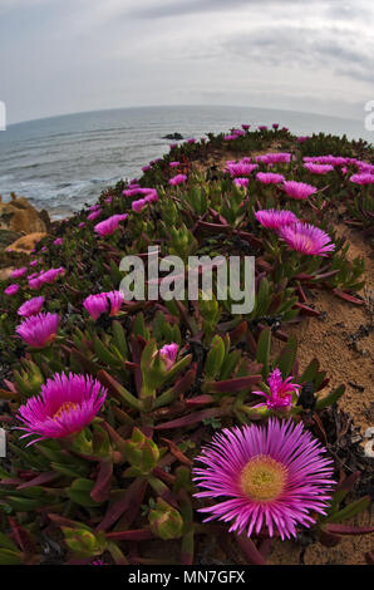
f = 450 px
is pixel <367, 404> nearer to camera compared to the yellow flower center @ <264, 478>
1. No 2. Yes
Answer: 1
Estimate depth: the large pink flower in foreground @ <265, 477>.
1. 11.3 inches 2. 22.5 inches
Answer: 1
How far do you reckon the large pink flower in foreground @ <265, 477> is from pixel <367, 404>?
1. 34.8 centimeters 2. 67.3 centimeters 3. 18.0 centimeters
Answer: 3
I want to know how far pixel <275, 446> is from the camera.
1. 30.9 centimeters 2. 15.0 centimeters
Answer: 1
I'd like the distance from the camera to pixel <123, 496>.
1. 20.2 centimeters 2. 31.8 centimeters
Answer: 2
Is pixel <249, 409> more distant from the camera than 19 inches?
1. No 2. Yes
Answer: 1
